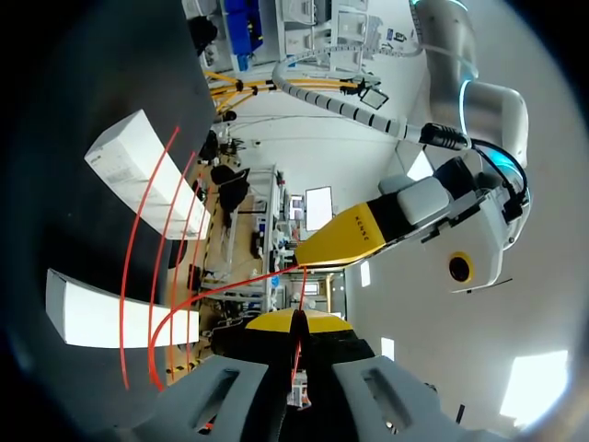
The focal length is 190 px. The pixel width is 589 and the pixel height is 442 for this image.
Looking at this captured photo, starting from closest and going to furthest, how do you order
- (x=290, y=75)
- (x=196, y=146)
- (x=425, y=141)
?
(x=425, y=141) < (x=196, y=146) < (x=290, y=75)

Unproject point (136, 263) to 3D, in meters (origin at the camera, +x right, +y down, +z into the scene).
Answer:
(-0.311, 0.073, 0.269)

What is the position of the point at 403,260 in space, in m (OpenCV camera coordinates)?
(1.687, 0.563, 2.789)

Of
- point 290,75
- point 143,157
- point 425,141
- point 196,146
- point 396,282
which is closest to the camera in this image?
point 425,141

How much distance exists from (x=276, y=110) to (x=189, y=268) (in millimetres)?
2142

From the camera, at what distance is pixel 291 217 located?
2575 mm

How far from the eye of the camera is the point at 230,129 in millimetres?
2443

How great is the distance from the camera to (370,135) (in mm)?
2602

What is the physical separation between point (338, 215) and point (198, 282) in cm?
201.7

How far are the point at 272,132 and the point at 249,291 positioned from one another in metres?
2.143

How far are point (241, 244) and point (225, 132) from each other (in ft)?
6.471

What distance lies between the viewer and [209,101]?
1.695 ft

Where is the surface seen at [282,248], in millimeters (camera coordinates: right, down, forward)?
(-194, 257, 2176)

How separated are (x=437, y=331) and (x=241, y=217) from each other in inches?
137.01

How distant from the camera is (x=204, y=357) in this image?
1.555 metres

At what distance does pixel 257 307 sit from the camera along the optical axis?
10.242ft

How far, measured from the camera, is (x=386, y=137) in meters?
2.608

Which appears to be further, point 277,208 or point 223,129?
point 277,208

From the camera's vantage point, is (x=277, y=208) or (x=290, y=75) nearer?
(x=290, y=75)

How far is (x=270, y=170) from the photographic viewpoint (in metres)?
2.333

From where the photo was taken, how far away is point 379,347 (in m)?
3.183

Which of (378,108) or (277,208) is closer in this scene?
(378,108)

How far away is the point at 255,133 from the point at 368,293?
4161 millimetres
